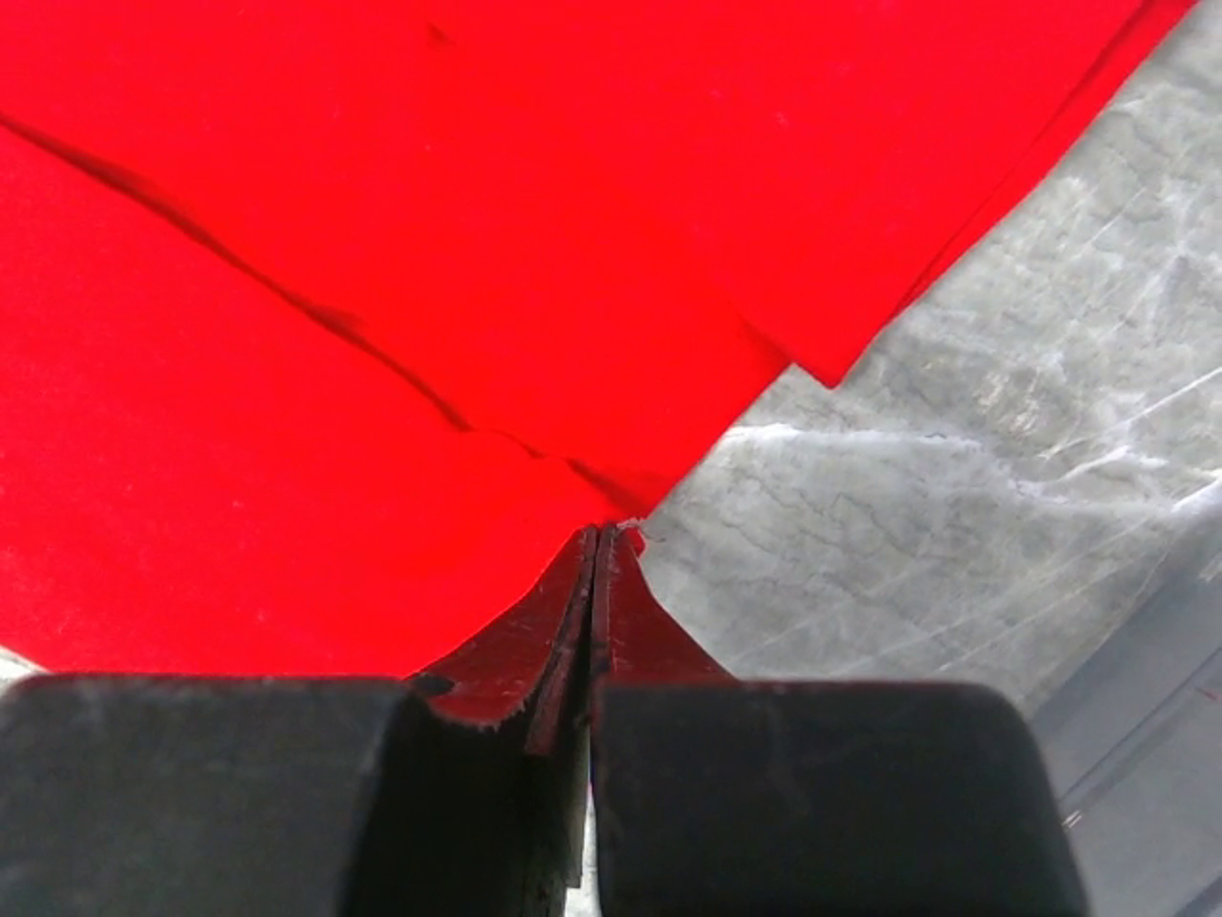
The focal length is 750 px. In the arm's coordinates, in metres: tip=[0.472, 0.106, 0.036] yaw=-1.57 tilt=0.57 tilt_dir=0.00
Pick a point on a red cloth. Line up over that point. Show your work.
Red cloth: pixel (388, 295)
Where the gripper would land: (602, 515)
Offset right in the image ~ -0.043 m
Offset up in the image ~ 0.047 m
Image right, in the arm's axes = (cos(yaw), sin(yaw)) = (cos(-1.57), sin(-1.57)) = (0.001, -1.000)
Image up, in the arm's axes = (-sin(yaw), cos(yaw)) = (1.000, 0.001)
Move = offset right * image right + offset up * image up = -0.043 * (0.001, -1.000) + 0.047 * (1.000, 0.001) = (0.047, 0.043) m
New position = tip + move = (0.472, 0.106) + (0.047, 0.043) = (0.519, 0.149) m
Length of the move = sqrt(0.047**2 + 0.043**2) = 0.064 m
Lined up before the move (within 0.02 m)? 0.064 >= 0.02, so no
